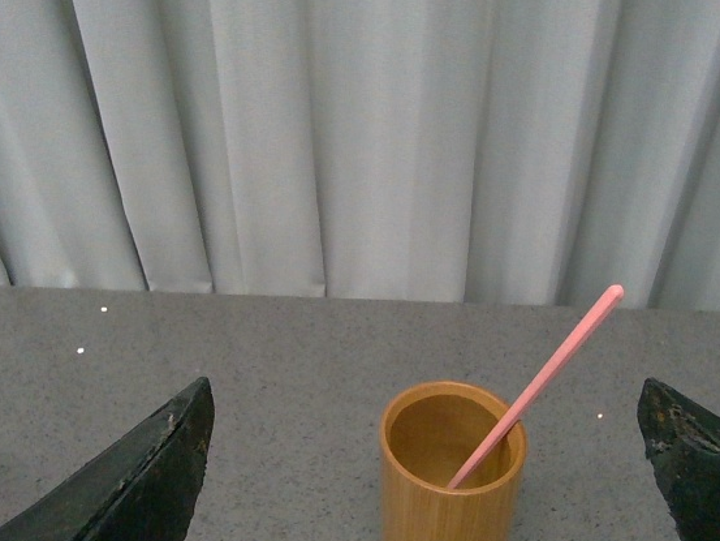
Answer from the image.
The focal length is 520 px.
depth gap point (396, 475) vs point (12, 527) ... 21 cm.
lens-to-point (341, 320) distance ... 60 cm.
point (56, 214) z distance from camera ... 61 cm.
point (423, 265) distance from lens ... 60 cm.
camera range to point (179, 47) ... 53 cm.
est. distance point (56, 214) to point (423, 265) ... 43 cm.
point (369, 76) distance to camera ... 52 cm.
